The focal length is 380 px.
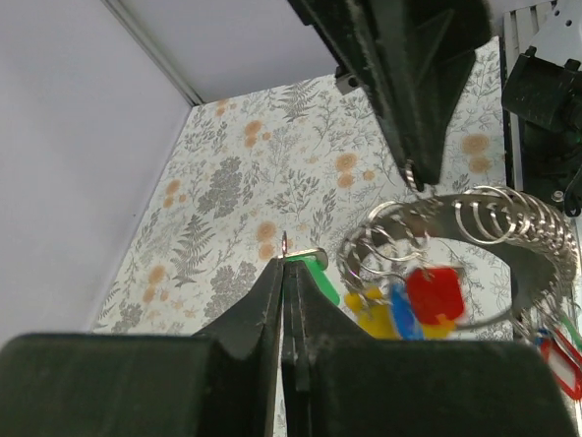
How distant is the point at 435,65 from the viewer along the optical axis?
167mm

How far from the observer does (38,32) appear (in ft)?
2.263

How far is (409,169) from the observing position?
13.6 cm

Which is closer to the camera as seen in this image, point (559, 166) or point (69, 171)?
point (559, 166)

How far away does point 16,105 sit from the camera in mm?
652

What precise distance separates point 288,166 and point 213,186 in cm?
17.2

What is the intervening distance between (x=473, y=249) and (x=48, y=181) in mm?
717

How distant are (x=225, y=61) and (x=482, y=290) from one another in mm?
747

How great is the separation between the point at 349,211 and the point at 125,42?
651 mm

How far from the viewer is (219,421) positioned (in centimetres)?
3.8

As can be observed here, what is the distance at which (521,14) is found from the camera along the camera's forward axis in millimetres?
662

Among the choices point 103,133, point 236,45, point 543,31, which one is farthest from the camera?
point 236,45

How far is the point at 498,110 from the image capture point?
579 mm

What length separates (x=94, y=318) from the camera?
0.744 metres

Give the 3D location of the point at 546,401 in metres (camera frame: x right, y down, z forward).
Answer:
(0.021, 0.015, 0.030)

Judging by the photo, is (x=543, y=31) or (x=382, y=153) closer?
(x=543, y=31)

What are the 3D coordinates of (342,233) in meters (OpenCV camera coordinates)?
(0.079, 0.024, 0.590)

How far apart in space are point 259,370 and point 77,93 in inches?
33.89

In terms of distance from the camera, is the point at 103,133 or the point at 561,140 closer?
the point at 561,140

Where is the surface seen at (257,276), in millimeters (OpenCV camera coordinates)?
(-55, 93, 620)

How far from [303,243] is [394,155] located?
479mm

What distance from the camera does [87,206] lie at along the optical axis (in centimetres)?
76.0

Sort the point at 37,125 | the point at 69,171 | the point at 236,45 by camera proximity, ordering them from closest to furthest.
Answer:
the point at 37,125, the point at 69,171, the point at 236,45
